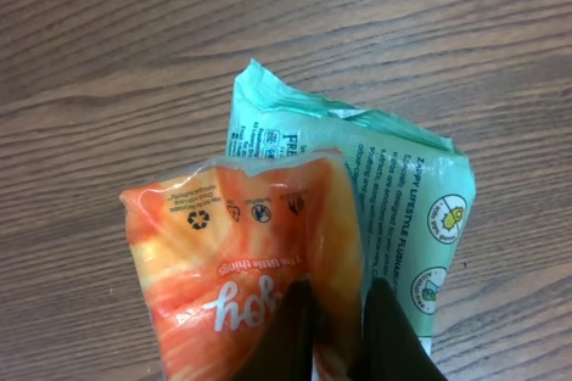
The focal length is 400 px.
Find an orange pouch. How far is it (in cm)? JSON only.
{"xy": [241, 227], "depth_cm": 8.4}
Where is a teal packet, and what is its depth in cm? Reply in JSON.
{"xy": [411, 174], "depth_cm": 9.8}
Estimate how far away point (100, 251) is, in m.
0.22
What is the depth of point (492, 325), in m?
0.21
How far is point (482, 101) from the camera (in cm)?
21.1
